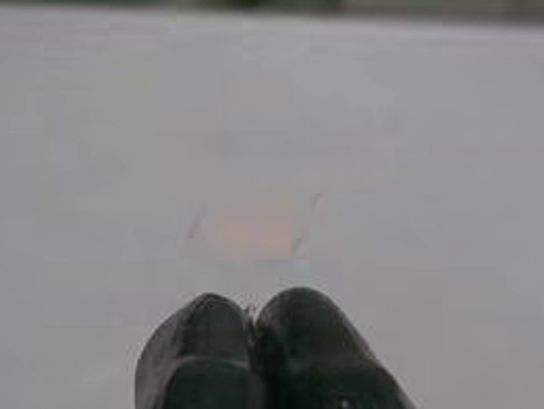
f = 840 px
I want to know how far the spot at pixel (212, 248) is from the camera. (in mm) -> It's 382 millimeters away.
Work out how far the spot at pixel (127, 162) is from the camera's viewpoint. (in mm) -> I'd say 459 millimeters.
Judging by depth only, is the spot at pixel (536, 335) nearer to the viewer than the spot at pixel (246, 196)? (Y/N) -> Y
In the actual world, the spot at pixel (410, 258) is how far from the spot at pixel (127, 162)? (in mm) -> About 164 millimeters apart.
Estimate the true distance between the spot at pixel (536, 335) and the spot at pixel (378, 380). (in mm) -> Estimated: 280 millimeters.
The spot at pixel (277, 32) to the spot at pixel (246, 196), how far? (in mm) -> Straight line: 540 millimeters.
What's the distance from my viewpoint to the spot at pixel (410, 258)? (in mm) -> Roughly 385 millimeters from the viewpoint.
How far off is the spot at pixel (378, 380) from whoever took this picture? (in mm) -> Its depth is about 75 millimeters.
